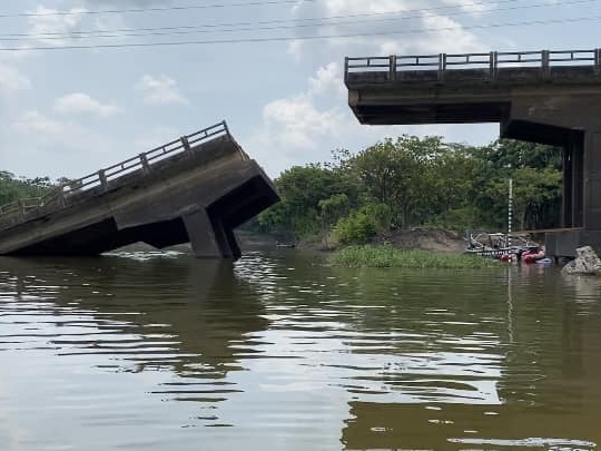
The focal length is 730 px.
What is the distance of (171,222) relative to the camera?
31.6 meters

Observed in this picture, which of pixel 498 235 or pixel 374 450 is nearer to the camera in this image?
pixel 374 450

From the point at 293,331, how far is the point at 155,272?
572 inches

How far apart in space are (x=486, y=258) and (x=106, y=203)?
52.7 feet

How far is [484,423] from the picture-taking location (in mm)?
5135

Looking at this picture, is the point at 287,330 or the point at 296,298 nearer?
the point at 287,330

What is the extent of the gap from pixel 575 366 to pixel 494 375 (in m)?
1.02

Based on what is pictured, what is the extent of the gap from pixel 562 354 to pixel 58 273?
16.8 m

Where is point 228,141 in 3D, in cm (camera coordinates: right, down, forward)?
(-282, -329, 2907)

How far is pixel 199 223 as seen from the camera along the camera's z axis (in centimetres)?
3019

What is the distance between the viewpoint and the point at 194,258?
3452 cm

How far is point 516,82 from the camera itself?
29275 mm

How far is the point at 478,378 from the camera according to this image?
21.7 feet

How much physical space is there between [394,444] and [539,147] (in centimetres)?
5542

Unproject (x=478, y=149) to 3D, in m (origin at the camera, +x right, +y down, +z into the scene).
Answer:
(15.17, -6.47, 62.05)

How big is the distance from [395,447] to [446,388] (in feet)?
5.59

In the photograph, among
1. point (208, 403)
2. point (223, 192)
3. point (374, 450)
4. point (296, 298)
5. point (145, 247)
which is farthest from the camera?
point (145, 247)

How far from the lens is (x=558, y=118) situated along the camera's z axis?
2953cm

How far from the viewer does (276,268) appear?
2736 cm

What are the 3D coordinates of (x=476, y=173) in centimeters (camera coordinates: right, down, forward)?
(1401, -416, 5770)

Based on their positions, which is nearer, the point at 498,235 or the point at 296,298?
the point at 296,298

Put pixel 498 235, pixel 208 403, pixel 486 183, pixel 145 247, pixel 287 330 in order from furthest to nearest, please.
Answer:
pixel 145 247 > pixel 486 183 > pixel 498 235 > pixel 287 330 > pixel 208 403

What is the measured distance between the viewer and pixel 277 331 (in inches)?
378
